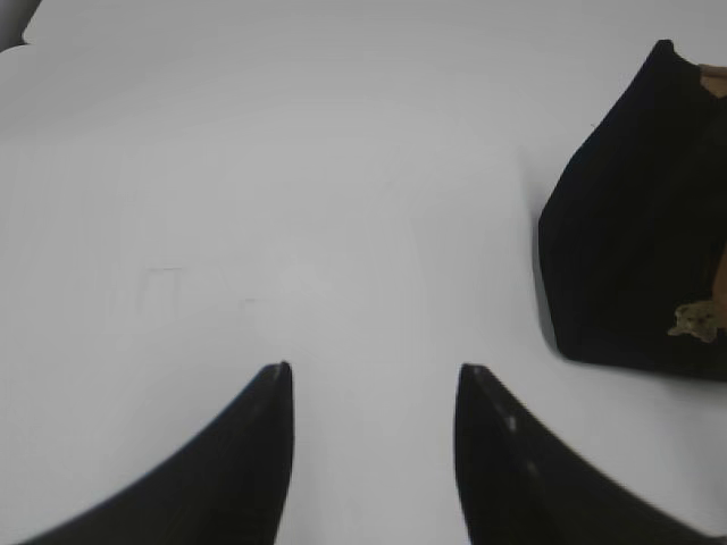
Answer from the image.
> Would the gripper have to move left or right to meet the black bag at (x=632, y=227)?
right
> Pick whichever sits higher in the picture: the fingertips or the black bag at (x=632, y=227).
the black bag at (x=632, y=227)
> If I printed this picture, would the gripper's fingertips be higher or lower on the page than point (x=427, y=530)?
higher
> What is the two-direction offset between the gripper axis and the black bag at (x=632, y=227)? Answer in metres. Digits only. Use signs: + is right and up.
[0.164, -0.035]
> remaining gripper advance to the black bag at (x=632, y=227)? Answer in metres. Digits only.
0.238
